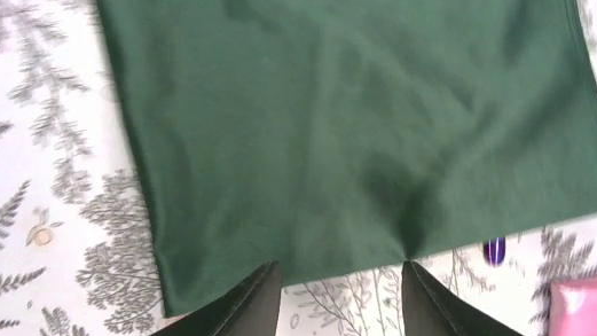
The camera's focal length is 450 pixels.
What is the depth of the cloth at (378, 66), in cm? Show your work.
Real size ≈ 25.0 cm
Opposite edges: (126, 125), (578, 21)
Apparent size = √((578 − 126)² + (125 − 21)²) = 464 px
Depth = focal length × real size / apparent size = 450 × 25.0 / 464 = 24.2 cm
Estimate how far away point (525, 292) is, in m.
0.249
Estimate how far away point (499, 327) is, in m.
0.092
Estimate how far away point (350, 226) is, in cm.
23.6
